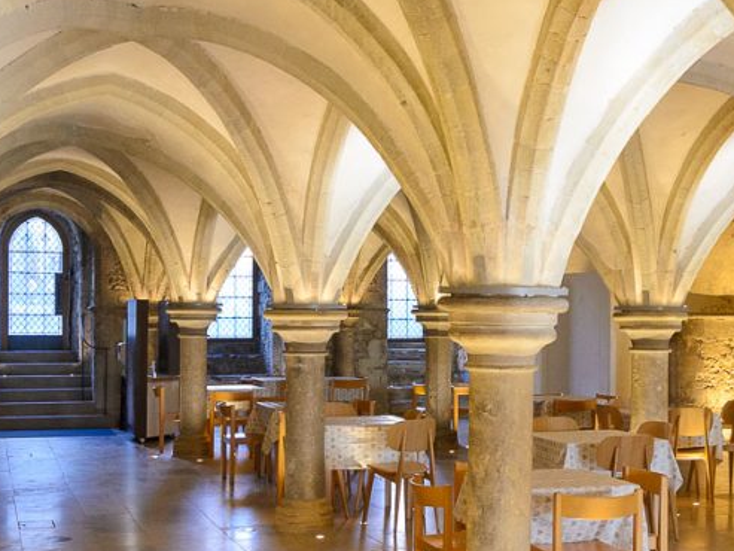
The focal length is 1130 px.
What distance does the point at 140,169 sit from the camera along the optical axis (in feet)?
42.7

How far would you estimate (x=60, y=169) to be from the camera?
14867mm

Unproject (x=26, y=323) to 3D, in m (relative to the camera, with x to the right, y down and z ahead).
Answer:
(-6.28, 0.90, 21.03)

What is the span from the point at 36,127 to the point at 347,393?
5.99m

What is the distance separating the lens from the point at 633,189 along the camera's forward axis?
33.5 feet

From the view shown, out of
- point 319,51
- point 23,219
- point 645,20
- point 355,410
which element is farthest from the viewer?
point 23,219

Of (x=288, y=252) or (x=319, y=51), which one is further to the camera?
(x=288, y=252)

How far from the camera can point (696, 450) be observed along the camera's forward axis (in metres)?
12.0

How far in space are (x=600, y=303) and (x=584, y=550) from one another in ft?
34.8

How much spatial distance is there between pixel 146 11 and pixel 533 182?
9.62 ft

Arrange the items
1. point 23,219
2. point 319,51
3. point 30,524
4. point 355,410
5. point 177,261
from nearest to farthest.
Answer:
point 319,51
point 30,524
point 355,410
point 177,261
point 23,219

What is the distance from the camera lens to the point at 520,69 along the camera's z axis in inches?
215

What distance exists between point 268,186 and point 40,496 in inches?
143

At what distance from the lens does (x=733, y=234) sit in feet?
44.6

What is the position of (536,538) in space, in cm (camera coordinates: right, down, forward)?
(88, 136, 577)

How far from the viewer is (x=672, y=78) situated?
18.8 ft

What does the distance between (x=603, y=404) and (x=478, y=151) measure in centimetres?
712

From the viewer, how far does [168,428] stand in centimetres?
1497

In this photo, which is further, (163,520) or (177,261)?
(177,261)

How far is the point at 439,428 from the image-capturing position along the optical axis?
1394 centimetres

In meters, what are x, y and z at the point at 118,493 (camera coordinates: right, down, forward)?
(-2.24, 1.97, 10.20)

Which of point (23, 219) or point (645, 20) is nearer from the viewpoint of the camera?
point (645, 20)

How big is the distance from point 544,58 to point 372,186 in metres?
3.85
